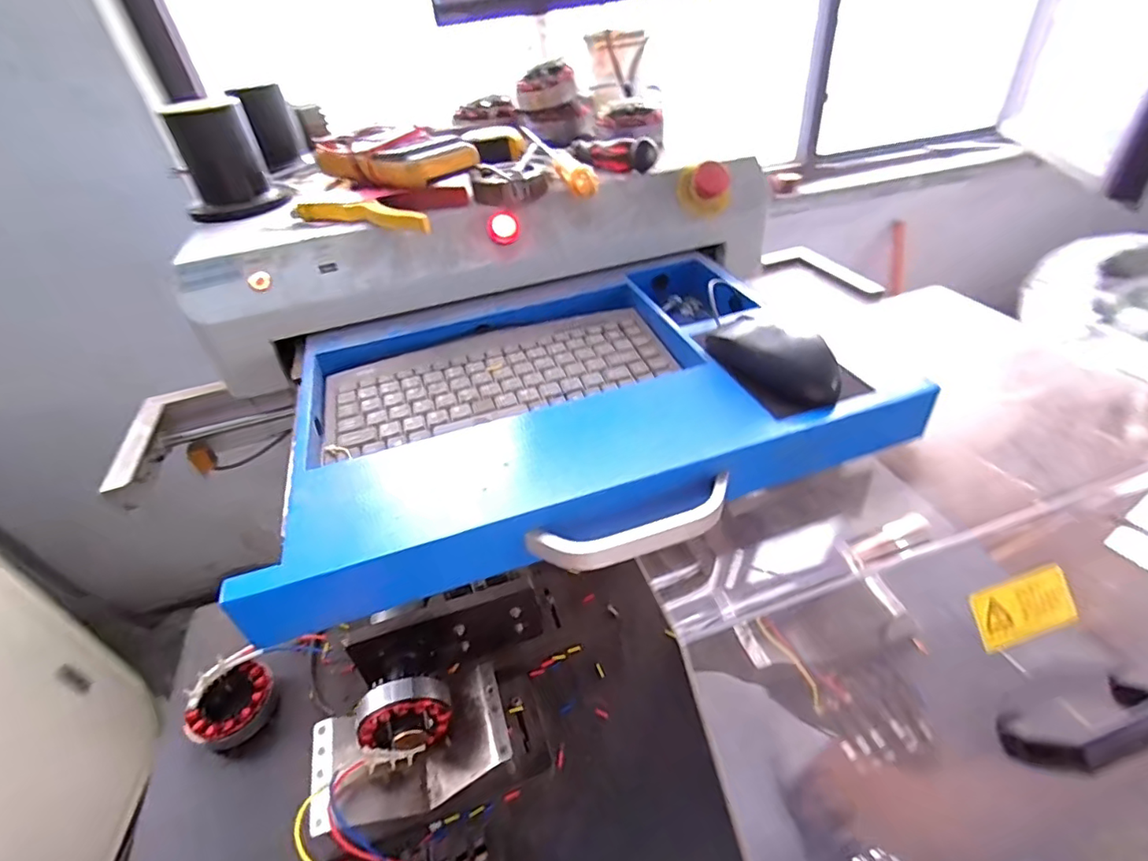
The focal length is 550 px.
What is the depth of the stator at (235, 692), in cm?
61.6
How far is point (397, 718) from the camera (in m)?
0.505
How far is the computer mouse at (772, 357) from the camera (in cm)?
41.9
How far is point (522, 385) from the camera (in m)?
0.481
